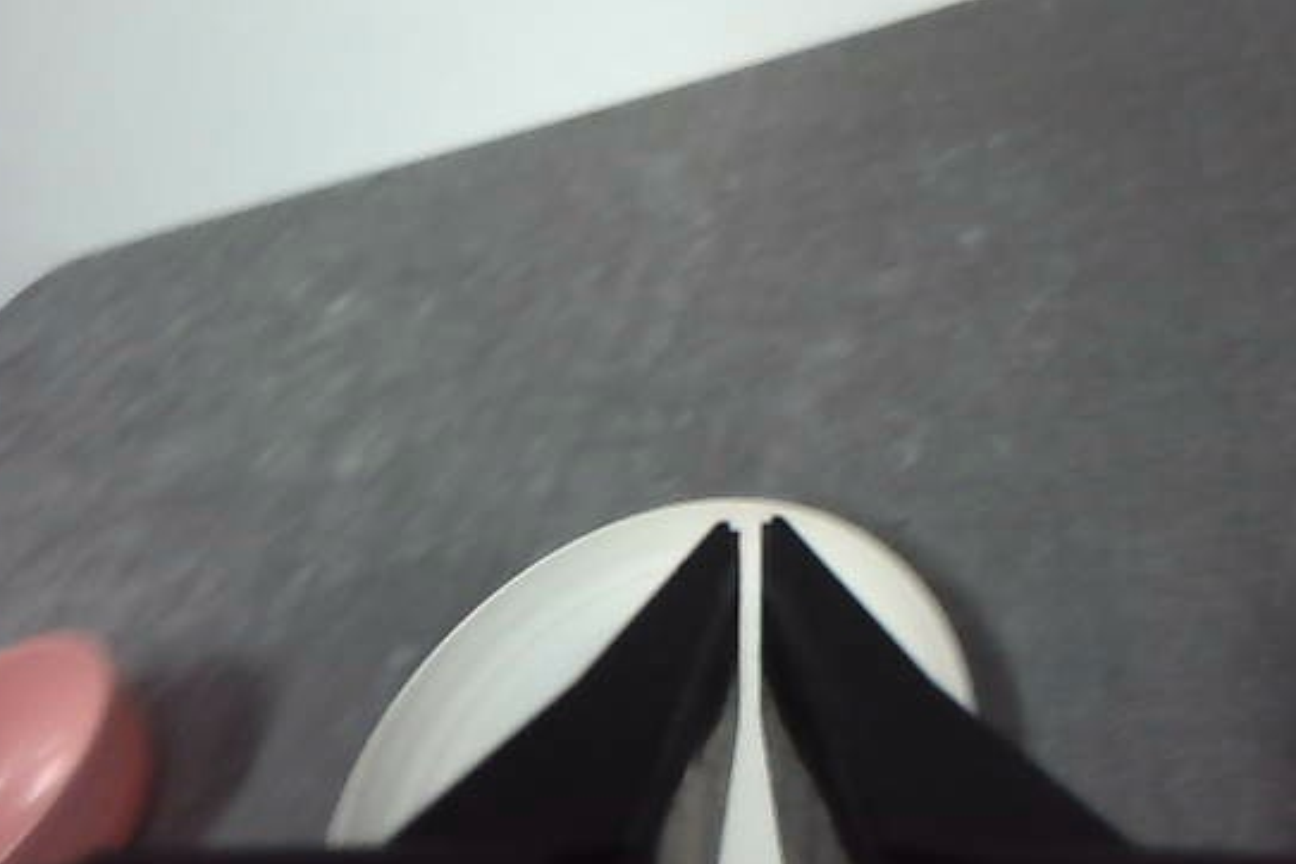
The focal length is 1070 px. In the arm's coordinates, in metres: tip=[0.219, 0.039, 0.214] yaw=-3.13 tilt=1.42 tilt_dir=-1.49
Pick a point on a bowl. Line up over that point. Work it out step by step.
Bowl: at (82, 755)
Going straight down, the gripper lands: below the image
Offset right in the image ≈ -0.287 m
Offset up in the image ≈ 0.135 m
Image right, in the arm's axes = (cos(yaw), sin(yaw)) = (cos(-3.13), sin(-3.13)) = (-1.000, -0.012)
Image up, in the arm's axes = (-sin(yaw), cos(yaw)) = (0.012, -1.000)
Move = offset right × image right + offset up × image up = -0.287 × (-1.000, -0.012) + 0.135 × (0.012, -1.000) = (0.289, -0.132) m
New position = tip + move = (0.219, 0.039) + (0.289, -0.132) = (0.508, -0.093) m
Distance to move = √(0.289² + (-0.132)²) = 0.318 m
Lined up already (within 0.02 m)? 0.318 ≥ 0.02, so no
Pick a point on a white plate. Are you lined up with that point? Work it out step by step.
White plate: at (516, 652)
Going straight down, the gripper lands: below the image
Offset right in the image ≈ -0.157 m
Offset up in the image ≈ 0.170 m
Image right, in the arm's axes = (cos(yaw), sin(yaw)) = (cos(-3.13), sin(-3.13)) = (-1.000, -0.012)
Image up, in the arm's axes = (-sin(yaw), cos(yaw)) = (0.012, -1.000)
Move = offset right × image right + offset up × image up = -0.157 × (-1.000, -0.012) + 0.170 × (0.012, -1.000) = (0.159, -0.168) m
New position = tip + move = (0.219, 0.039) + (0.159, -0.168) = (0.378, -0.129) m
Distance to move = √(0.159² + (-0.168)²) = 0.231 m
Lined up (within 0.02 m)? 0.231 ≥ 0.02, so no
